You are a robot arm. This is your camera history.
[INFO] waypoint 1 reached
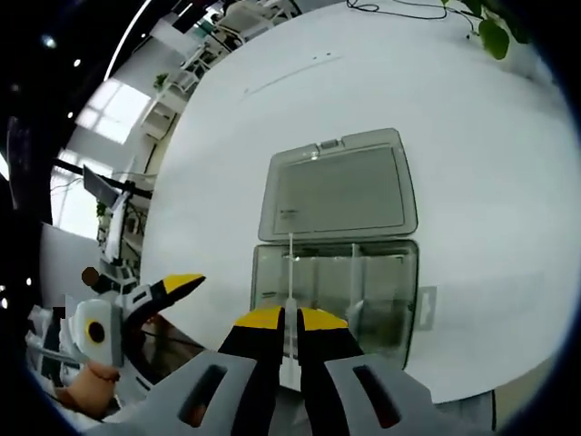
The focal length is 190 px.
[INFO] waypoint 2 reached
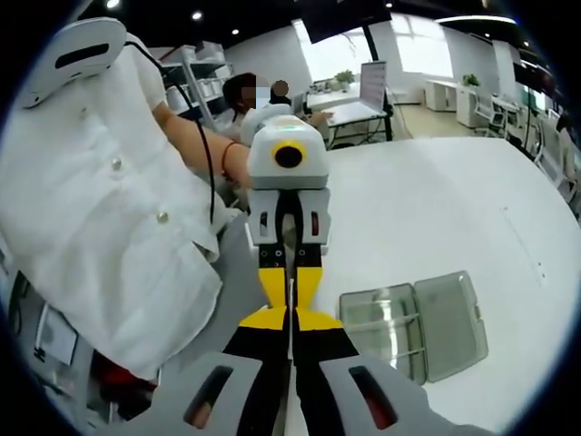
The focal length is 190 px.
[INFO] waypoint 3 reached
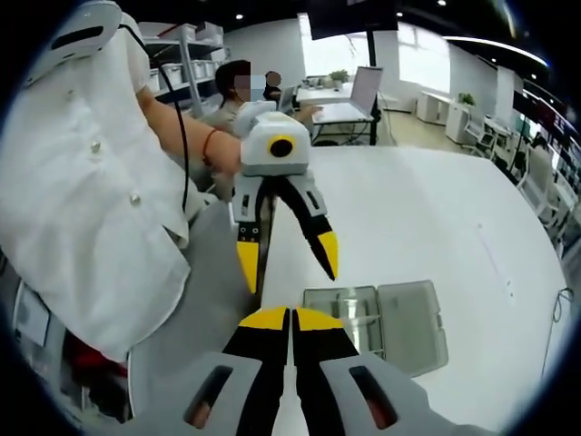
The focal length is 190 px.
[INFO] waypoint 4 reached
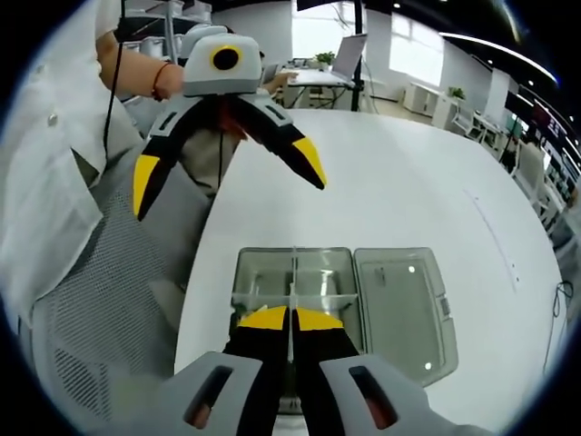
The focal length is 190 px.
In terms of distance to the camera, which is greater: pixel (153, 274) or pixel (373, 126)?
pixel (373, 126)
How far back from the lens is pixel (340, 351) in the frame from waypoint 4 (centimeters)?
6.1
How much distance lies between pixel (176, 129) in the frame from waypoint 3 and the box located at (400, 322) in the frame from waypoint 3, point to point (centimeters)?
48.3
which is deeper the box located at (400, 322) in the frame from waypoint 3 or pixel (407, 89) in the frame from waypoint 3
pixel (407, 89) in the frame from waypoint 3
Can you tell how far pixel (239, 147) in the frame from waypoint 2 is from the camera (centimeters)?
25.3
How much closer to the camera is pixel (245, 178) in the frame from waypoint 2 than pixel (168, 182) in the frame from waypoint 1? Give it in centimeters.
28.7
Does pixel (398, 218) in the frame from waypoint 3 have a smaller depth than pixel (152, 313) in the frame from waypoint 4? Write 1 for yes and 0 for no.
0
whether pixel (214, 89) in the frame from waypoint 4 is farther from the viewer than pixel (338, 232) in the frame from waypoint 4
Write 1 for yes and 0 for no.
0
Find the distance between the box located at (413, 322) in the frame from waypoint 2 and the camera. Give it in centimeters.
21.3
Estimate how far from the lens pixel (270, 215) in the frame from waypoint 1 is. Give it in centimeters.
21.9
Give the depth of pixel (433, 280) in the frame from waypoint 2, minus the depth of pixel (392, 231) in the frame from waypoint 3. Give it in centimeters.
-16.0
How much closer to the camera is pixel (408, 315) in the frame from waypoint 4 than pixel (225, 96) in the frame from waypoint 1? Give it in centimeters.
31.2
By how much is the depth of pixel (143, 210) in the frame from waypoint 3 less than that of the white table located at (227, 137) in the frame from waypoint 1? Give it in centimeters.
21.2
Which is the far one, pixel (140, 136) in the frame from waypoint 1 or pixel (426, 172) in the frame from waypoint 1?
pixel (140, 136) in the frame from waypoint 1
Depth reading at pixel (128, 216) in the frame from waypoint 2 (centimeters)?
13.9
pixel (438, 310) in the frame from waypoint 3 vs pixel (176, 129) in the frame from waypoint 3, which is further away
pixel (176, 129) in the frame from waypoint 3
